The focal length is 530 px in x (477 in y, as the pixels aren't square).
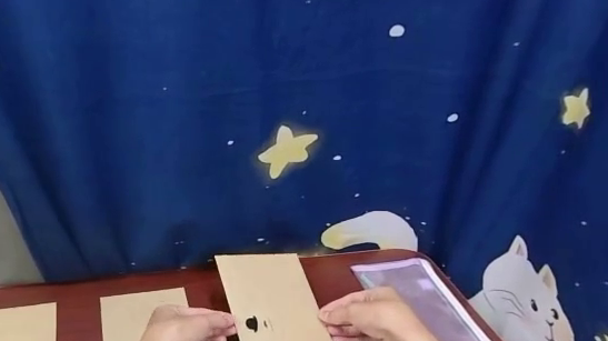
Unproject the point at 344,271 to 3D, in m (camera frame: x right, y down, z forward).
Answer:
(0.056, 0.160, 0.754)

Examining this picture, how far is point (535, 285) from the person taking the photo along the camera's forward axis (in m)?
0.62

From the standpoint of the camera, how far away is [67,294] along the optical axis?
0.61 metres

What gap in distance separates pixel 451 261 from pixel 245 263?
32.2cm

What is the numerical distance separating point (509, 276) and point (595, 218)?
0.17 meters

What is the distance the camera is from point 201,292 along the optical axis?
66.3 centimetres

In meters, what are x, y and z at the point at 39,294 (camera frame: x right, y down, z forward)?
(-0.335, 0.174, 0.611)

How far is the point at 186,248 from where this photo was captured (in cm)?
66.5

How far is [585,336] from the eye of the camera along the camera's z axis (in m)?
0.56

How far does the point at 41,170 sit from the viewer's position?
519 millimetres

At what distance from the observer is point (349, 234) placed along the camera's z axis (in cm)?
77.6

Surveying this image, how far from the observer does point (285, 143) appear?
622 millimetres

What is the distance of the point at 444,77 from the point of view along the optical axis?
65.7 centimetres

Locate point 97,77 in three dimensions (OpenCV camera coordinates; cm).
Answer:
(-19.6, -9.9, 48.9)
